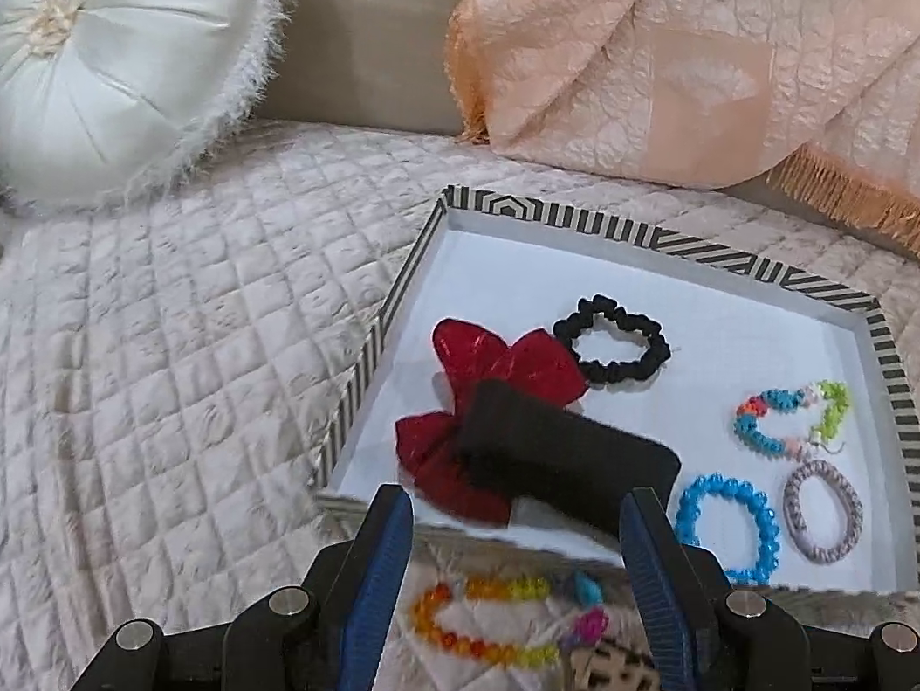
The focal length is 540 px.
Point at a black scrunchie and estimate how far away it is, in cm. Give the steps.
Position in the image: (600, 372)
Edges: (578, 304), (647, 379)
Span in pixels = sqrt((647 - 578)^2 + (379 - 304)^2) = 102 px
True span ≈ 6.2 cm
Depth = focal length * true span / span in pixels = 540 * 6.2 / 102 = 32.8 cm
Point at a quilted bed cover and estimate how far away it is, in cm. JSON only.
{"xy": [85, 443], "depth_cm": 24.4}
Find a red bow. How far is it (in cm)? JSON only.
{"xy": [542, 368], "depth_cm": 27.7}
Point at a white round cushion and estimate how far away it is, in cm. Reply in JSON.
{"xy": [139, 1], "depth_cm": 26.8}
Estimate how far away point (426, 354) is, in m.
0.305
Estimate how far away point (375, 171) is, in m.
0.420
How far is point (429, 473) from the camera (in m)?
0.246
